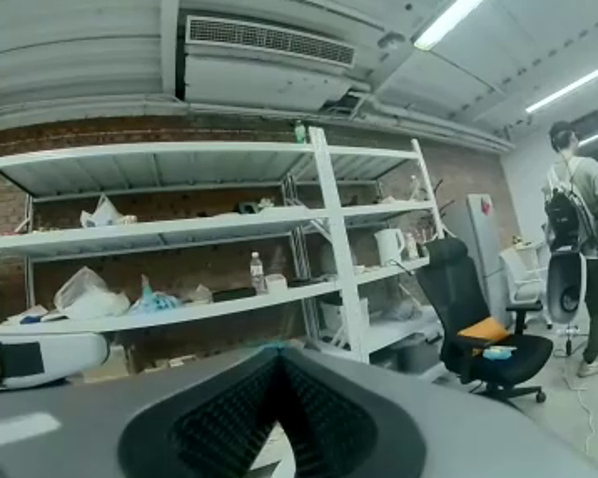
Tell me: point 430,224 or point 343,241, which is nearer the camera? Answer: point 343,241
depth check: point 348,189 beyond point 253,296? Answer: yep
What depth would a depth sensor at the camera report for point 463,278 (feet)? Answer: 4.9
